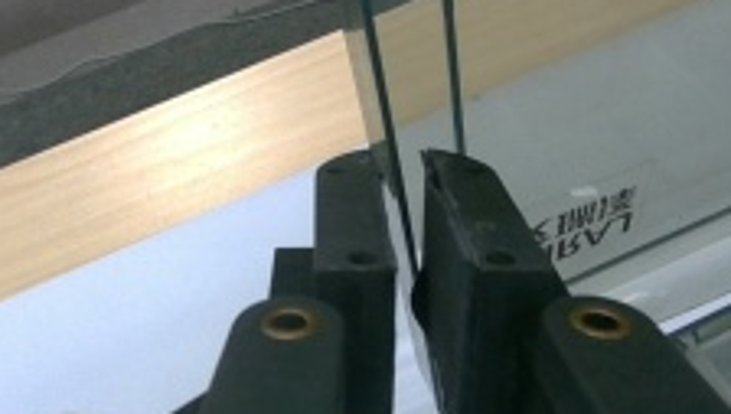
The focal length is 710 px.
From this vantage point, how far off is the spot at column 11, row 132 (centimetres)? Approx. 141.1cm
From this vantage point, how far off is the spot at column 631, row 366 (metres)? Approx. 0.065m
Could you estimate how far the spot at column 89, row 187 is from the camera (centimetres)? Approx. 29.6cm
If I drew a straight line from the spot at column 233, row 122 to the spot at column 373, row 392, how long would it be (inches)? Approx. 9.5in
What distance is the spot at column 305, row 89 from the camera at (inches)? Approx. 12.4in
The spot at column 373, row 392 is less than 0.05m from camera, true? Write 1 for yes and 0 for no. 0
